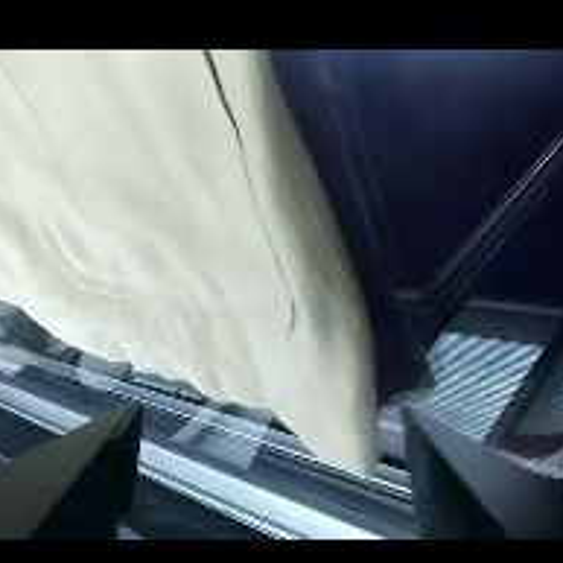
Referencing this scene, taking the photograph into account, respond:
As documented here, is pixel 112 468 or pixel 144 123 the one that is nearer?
pixel 112 468

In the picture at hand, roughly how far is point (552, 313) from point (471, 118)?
0.06 meters

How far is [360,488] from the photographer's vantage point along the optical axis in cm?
28.1

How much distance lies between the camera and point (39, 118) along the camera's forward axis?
25.6cm

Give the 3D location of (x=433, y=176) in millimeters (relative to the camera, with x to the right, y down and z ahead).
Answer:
(38, -26, 173)

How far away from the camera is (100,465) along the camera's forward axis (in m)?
0.13

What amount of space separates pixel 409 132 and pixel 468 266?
0.04 meters

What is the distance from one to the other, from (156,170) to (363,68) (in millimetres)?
93

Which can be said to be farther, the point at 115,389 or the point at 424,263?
the point at 115,389

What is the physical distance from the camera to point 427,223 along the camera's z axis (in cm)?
18.2

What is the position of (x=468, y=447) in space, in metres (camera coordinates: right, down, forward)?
(0.038, 0.034, 0.136)

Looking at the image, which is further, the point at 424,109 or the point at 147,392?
the point at 147,392

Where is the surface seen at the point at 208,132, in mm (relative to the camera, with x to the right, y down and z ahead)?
(-22, -45, 208)

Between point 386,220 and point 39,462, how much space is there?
11.3 centimetres

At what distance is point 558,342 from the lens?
7.09 inches

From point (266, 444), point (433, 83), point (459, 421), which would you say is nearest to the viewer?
point (433, 83)

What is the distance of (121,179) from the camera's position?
0.818ft

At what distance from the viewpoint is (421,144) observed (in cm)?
16.9

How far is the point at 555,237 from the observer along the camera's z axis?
0.536ft

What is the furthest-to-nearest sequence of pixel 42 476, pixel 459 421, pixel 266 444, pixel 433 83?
pixel 266 444 → pixel 459 421 → pixel 433 83 → pixel 42 476

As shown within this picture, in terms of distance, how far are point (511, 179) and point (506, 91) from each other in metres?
0.02

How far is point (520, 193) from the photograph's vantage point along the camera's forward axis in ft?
0.53

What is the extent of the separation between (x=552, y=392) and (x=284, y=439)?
0.14m
